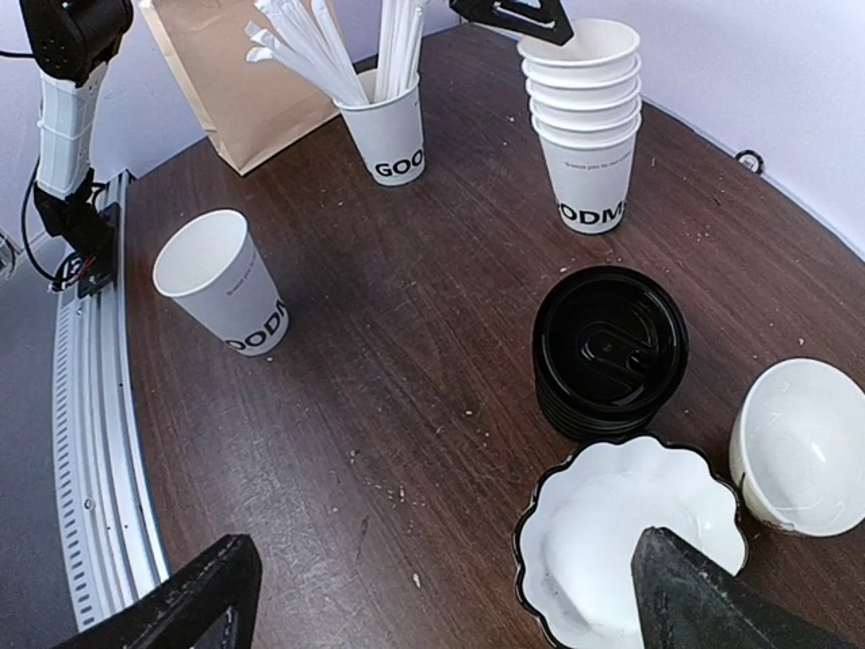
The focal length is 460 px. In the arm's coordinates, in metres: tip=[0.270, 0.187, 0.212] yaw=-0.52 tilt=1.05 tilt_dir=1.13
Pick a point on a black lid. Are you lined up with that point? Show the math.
Black lid: at (611, 331)
Where the gripper would land if lowered vertically: (489, 594)
Error right in the picture: about 0.084 m
Error up in the picture: about 0.138 m
Picture right, in the arm's axes = (cos(yaw), sin(yaw)) = (cos(-0.52), sin(-0.52)) = (0.868, -0.497)
Picture up, in the arm's axes = (-sin(yaw), cos(yaw)) = (0.497, 0.868)
Move = error right * picture right + error up * picture up = 0.084 * (0.868, -0.497) + 0.138 * (0.497, 0.868) = (0.141, 0.078) m
Target = tip + move = (0.270, 0.187) + (0.141, 0.078) = (0.411, 0.265) m
Distance to move = sqrt(0.141^2 + 0.078^2) = 0.161 m
Lined up (within 0.02 m)? 0.161 >= 0.02, so no
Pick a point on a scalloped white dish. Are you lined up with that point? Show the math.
Scalloped white dish: at (592, 506)
Where the gripper would land if lowered vertically: (489, 594)
Error right in the picture: about 0.068 m
Error up in the picture: about 0.050 m
Picture right, in the arm's axes = (cos(yaw), sin(yaw)) = (cos(-0.52), sin(-0.52)) = (0.868, -0.497)
Picture up, in the arm's axes = (-sin(yaw), cos(yaw)) = (0.497, 0.868)
Move = error right * picture right + error up * picture up = 0.068 * (0.868, -0.497) + 0.050 * (0.497, 0.868) = (0.084, 0.010) m
Target = tip + move = (0.270, 0.187) + (0.084, 0.010) = (0.354, 0.197) m
Distance to move = sqrt(0.084^2 + 0.010^2) = 0.085 m
Lined up (within 0.02 m)? 0.085 >= 0.02, so no
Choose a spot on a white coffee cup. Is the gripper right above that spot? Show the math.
White coffee cup: at (233, 287)
Where the gripper would land if lowered vertically: (489, 594)
Error right in the picture: about -0.170 m
Error up in the picture: about 0.196 m
Picture right, in the arm's axes = (cos(yaw), sin(yaw)) = (cos(-0.52), sin(-0.52)) = (0.868, -0.497)
Picture up, in the arm's axes = (-sin(yaw), cos(yaw)) = (0.497, 0.868)
Move = error right * picture right + error up * picture up = -0.170 * (0.868, -0.497) + 0.196 * (0.497, 0.868) = (-0.050, 0.255) m
Target = tip + move = (0.270, 0.187) + (-0.050, 0.255) = (0.220, 0.442) m
Distance to move = sqrt((-0.050)^2 + 0.255^2) = 0.260 m
Lined up (within 0.02 m)? 0.260 >= 0.02, so no
